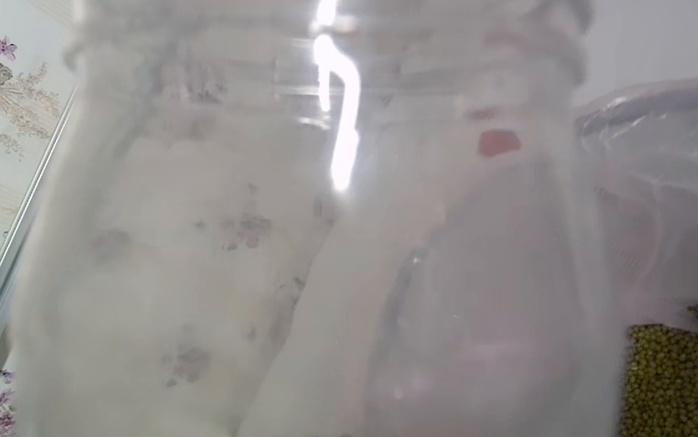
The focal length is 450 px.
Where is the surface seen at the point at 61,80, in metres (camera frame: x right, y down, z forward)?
(-0.326, -0.146, 0.489)

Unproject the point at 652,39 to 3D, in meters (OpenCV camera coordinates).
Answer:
(0.302, -0.168, 0.500)

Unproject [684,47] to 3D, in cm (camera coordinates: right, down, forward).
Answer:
(31.7, -15.2, 47.7)

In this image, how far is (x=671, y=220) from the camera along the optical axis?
0.227m

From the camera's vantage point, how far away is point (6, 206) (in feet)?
1.531

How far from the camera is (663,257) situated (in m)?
0.267

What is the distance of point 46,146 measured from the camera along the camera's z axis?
486 millimetres

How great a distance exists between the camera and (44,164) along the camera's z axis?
48.5cm

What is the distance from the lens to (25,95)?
46.9 cm

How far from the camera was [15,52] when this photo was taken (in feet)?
1.507

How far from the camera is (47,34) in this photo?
475 mm

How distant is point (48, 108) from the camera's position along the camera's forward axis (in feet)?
1.587
